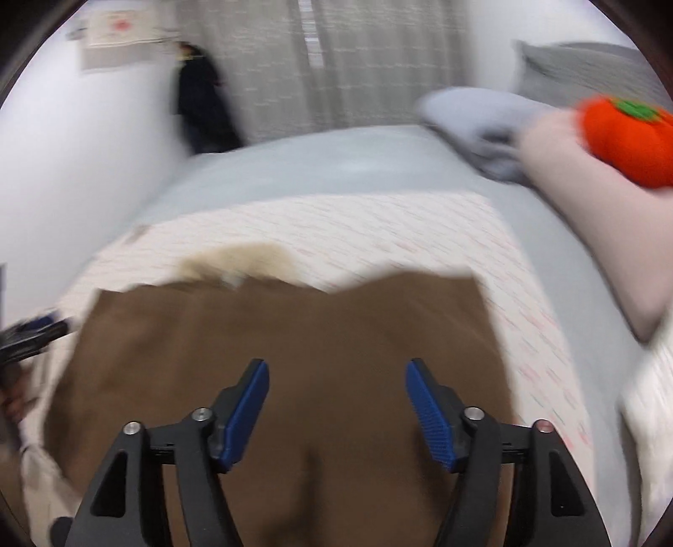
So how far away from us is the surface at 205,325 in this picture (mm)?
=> 238mm
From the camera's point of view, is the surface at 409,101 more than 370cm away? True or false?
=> false
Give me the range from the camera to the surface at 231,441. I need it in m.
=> 0.06m
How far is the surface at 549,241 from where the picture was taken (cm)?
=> 34cm
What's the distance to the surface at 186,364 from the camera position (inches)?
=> 8in
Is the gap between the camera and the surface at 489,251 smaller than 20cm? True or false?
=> false
